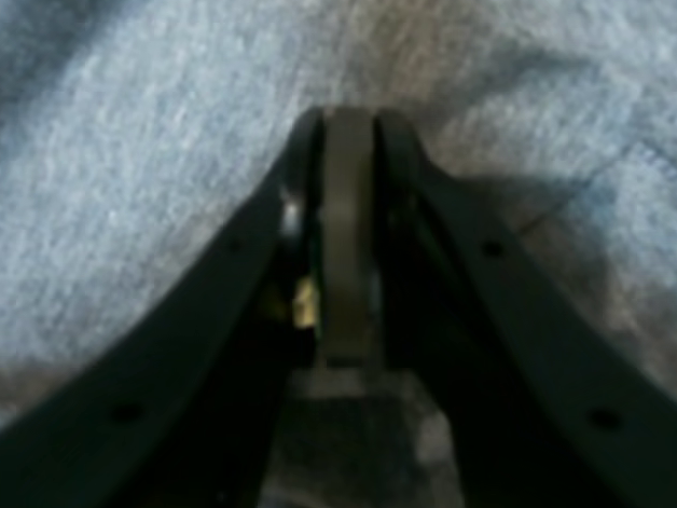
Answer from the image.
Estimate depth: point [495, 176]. 10.2 cm.
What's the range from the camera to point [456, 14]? 10.0 cm.
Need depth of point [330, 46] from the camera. 10.5 cm.
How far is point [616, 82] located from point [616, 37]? 0.8 cm.
